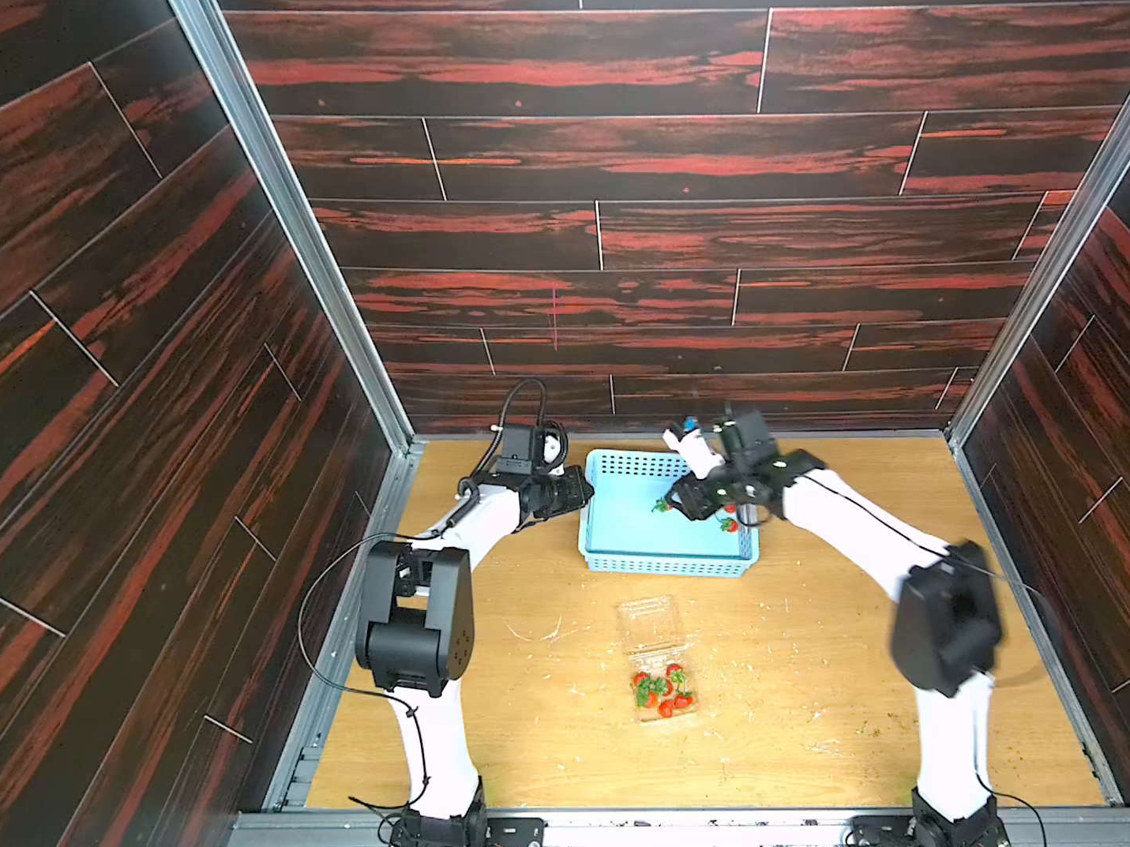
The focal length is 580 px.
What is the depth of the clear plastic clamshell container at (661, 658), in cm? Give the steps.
Physical size ~ 9.8 cm
Endpoints: (631, 665), (691, 651)
Size in pixels = sqrt((691 - 631)**2 + (665 - 651)**2) = 62 px
Depth = focal length * physical size / size in pixels = 580 * 9.8 / 62 = 91.7 cm
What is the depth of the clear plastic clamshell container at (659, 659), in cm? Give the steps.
Physical size ~ 20.5 cm
Endpoints: (645, 596), (673, 722)
Size in pixels = sqrt((673 - 645)**2 + (722 - 596)**2) = 129 px
Depth = focal length * physical size / size in pixels = 580 * 20.5 / 129 = 92.2 cm
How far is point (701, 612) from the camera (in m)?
0.97
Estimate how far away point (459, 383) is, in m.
1.14
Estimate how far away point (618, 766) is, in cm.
82.1
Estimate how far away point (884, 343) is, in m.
1.08
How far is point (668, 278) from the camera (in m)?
0.95
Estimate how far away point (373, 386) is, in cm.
111.9
